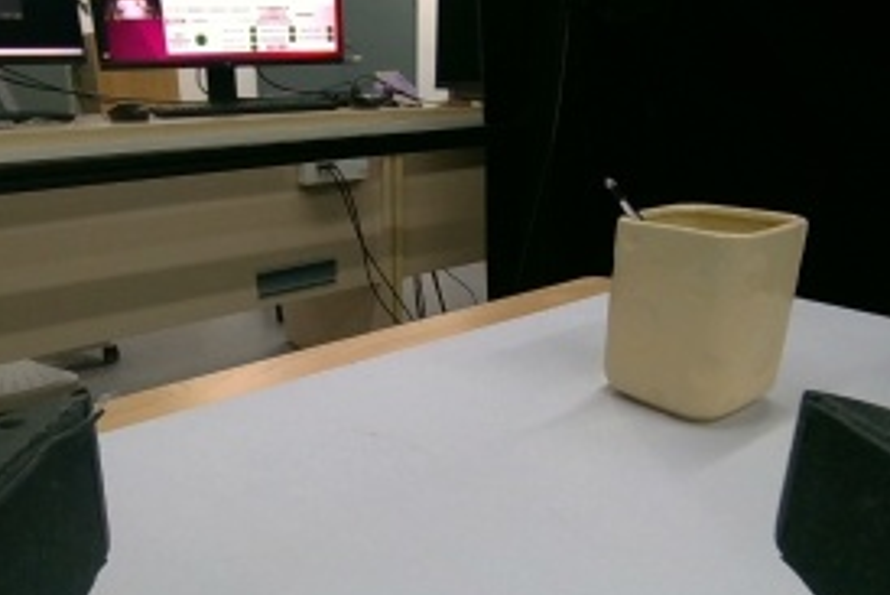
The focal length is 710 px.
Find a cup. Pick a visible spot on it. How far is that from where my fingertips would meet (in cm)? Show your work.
Where the fingertips would meet: at (424, 424), depth ≈ 11.4 cm
Cup: at (706, 258), depth ≈ 36.6 cm
Ahead = object depth - fingertip depth = 36.6 - 11.4 = 25.2 cm
Right of the fingertips ≈ 16.8 cm
Down from the fingertips ≈ -6.9 cm
Total distance = sqrt(ahead^2 + right^2 + down^2) = sqrt(25.2^2 + 16.8^2 + (-6.9)^2) = 31.1 cm
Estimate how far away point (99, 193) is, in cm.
132.6
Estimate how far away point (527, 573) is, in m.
0.288
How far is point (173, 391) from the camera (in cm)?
51.7
